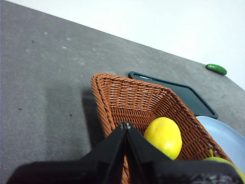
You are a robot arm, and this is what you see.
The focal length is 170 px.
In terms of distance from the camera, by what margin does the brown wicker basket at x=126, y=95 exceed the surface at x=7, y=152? About 0.145 metres
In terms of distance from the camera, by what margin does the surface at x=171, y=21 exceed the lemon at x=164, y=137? About 0.606 metres
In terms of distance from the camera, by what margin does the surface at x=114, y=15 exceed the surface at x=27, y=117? About 0.496 metres
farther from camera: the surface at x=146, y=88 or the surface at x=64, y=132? The surface at x=146, y=88
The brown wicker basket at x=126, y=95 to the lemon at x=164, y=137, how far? About 0.131 metres
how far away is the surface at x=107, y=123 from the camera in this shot About 0.215 metres
